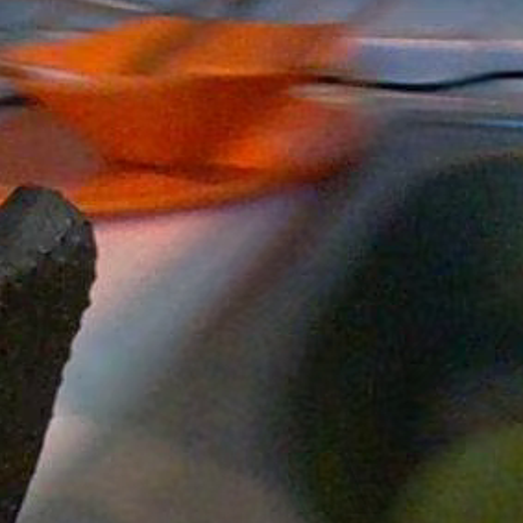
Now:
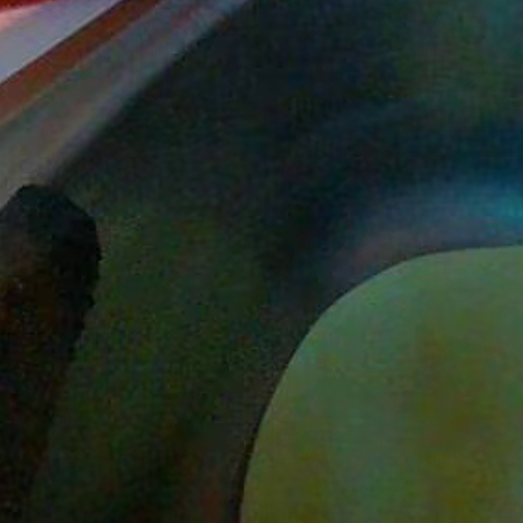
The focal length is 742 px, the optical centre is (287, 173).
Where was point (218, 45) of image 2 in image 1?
[357, 243]
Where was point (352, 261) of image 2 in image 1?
[439, 430]
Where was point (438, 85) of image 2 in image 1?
[506, 278]
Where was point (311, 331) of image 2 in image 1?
[411, 493]
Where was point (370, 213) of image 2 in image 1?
[451, 388]
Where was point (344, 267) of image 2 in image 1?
[433, 435]
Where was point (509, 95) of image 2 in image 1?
out of view
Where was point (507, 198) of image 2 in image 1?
out of view
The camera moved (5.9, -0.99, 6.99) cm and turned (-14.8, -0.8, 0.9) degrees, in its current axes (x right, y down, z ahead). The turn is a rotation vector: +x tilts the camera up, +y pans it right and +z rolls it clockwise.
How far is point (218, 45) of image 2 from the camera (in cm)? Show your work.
Match in image 1: (357, 243)
Lens distortion: small
With the camera's turn undone = (357, 243) rotated by (14.8, 0.8, -0.9) degrees = (368, 49)
Parallax in x = 368 − 218 = 150 px
Pixels from centre = 368 − 287 = 81 px
Depth = (focal length × move right − pixels from centre × move ahead) / parallax = (742 × 5.9 − 81 × 6.99) / 150 = (4377.8 − 566.19) / 150 = 3811.61 / 150 = 25.4 cm
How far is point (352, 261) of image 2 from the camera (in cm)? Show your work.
Match in image 1: (439, 430)
Lens distortion: small
With the camera's turn undone = (439, 430) rotated by (14.8, 0.8, -0.9) degrees = (444, 227)
Parallax in x = 444 − 352 = 92 px
Pixels from centre = 444 − 287 = 157 px
Depth = (focal length × move right − pixels from centre × move ahead) / parallax = (742 × 5.9 − 157 × 6.99) / 92 = (4377.8 − 1097.43) / 92 = 3280.37 / 92 = 35.7 cm
